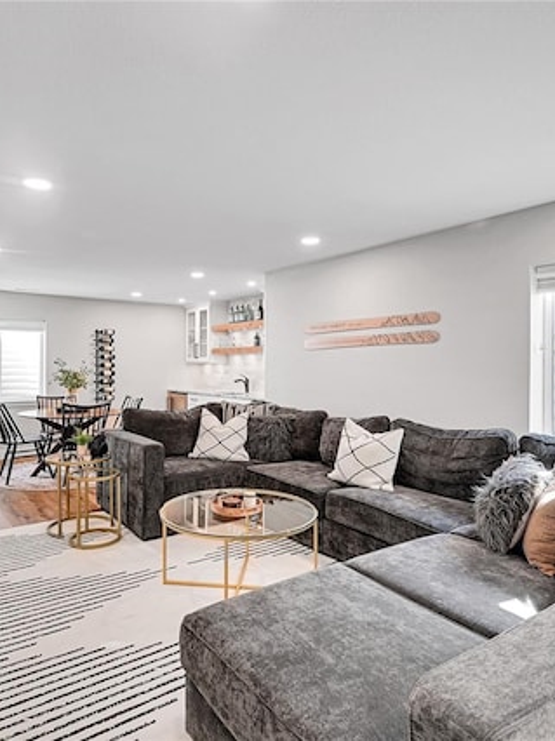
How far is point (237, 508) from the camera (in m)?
2.877
